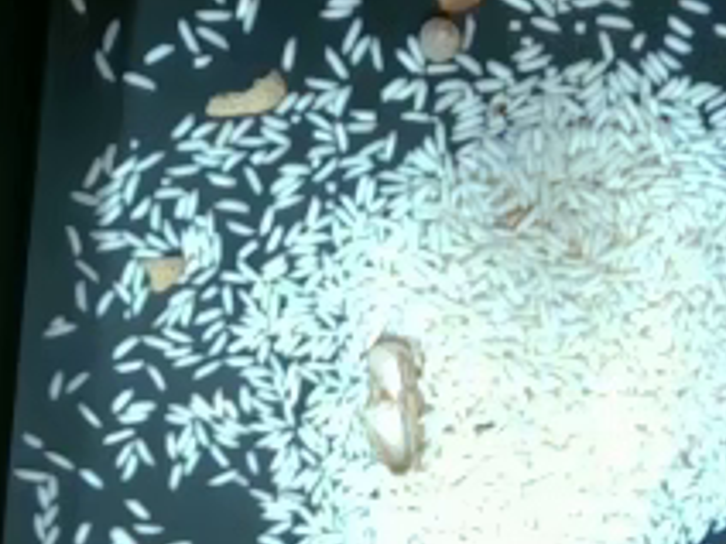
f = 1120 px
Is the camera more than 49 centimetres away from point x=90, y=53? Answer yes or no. No.
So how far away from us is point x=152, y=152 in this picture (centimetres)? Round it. 23 centimetres.
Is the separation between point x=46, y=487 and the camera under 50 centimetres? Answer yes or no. Yes.
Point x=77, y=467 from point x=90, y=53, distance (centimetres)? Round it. 9 centimetres.
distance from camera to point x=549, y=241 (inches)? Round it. 10 inches.
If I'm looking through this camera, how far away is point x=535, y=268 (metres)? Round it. 0.25 metres.
